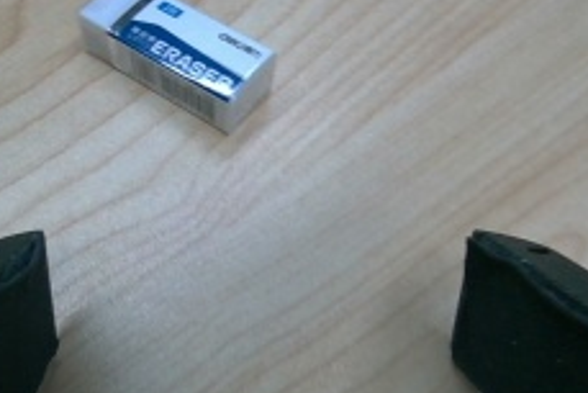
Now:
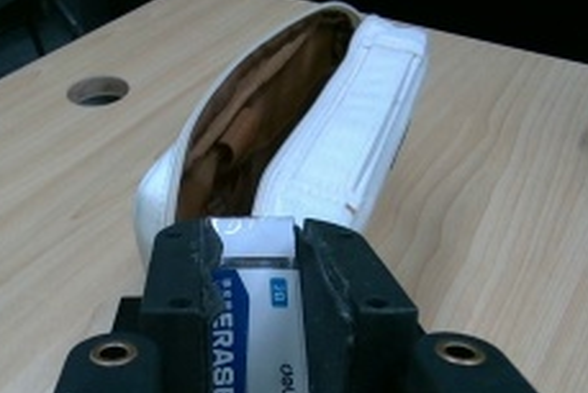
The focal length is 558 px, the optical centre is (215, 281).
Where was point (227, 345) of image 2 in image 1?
moved
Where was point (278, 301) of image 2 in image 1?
moved
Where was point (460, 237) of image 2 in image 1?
out of view
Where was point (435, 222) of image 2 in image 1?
out of view
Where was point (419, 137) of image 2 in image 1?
out of view
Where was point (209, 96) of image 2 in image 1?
out of view
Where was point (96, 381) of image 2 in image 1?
on the gripper
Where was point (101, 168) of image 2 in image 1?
out of view
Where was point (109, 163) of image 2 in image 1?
out of view
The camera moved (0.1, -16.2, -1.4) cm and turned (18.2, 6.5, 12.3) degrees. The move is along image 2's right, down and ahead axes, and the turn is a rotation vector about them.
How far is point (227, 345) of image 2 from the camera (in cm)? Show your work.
Match in image 1: it moved, so can't triangulate
Depth ≈ 10.5 cm
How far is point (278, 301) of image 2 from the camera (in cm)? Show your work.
Match in image 1: it moved, so can't triangulate
Depth ≈ 11.2 cm
